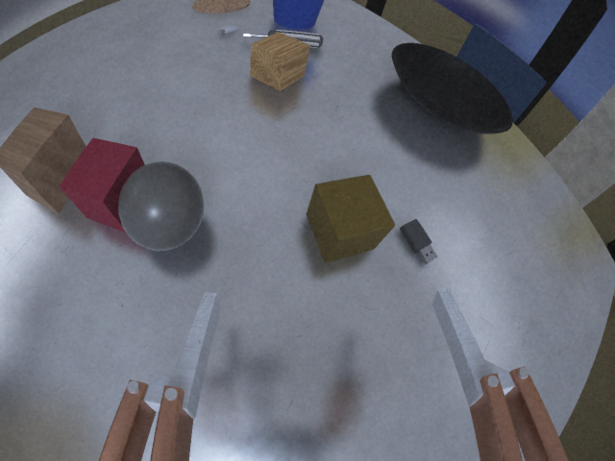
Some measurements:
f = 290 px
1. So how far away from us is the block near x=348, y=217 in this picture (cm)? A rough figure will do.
17cm
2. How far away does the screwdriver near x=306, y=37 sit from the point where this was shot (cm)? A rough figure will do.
31cm
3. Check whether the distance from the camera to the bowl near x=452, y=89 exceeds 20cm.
yes
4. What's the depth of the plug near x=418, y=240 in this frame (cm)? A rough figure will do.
21cm
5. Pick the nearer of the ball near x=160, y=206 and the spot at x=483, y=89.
the ball near x=160, y=206
